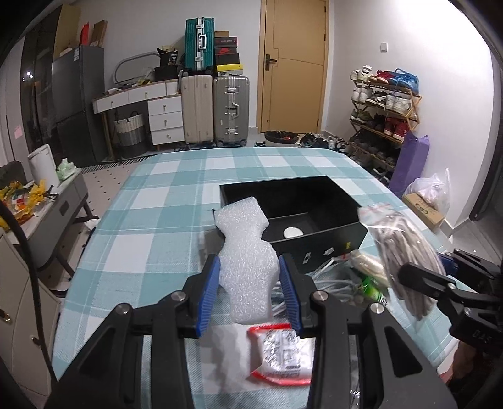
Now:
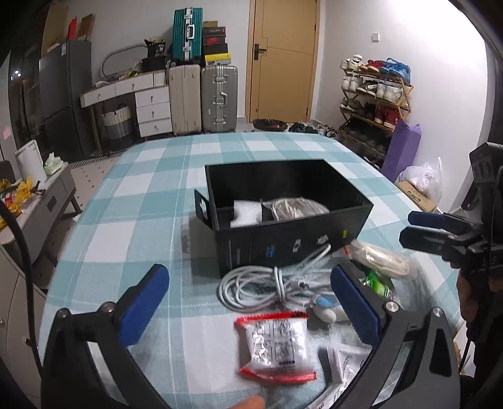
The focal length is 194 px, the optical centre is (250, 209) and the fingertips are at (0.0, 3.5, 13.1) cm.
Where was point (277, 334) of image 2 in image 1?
[285, 341]
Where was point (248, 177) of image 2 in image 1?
[261, 195]
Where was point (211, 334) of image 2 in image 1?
[225, 342]
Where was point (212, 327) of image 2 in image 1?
[226, 335]
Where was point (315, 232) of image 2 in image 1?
[322, 244]
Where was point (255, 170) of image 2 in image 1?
[268, 188]
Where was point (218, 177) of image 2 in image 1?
[233, 196]
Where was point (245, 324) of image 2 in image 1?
[257, 332]
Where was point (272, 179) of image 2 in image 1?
[284, 196]
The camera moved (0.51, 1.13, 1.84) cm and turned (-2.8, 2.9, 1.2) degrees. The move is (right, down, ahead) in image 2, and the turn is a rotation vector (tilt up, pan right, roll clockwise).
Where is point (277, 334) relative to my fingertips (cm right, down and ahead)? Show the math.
Match in image 1: (285, 341)
Lens distortion: too large to triangulate
Estimated depth ≈ 12.9 cm
Right of the camera ≈ 2.1 cm
Down from the camera ≈ 9.9 cm
Offset = (right, down, depth) - fingertips = (2.1, 9.9, 12.9) - (0.0, 3.5, 13.1) = (2.1, 6.4, -0.2) cm
Between the fingers? no
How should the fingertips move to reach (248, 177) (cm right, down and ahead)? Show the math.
Match in image 1: (261, 195)
Lens distortion: small
Without the rotation = (261, 195) rotated by (2.8, -2.9, -1.2) degrees = (251, 185)
Disparity in y = 185 - 177 = 8 px, too small to triangulate
Estimated depth ≈ 25.8 cm
Right of the camera = (x - centre x) * depth / focal length = (248 - 250) * 25.8 / 194 = -0.3 cm
Down from the camera = (y - centre y) * depth / focal length = (177 - 209) * 25.8 / 194 = -4.3 cm
Offset = (right, down, depth) - fingertips = (-0.3, -4.3, 25.8) - (0.0, 3.5, 13.1) = (-0.3, -7.8, 12.7) cm
Between the fingers? no
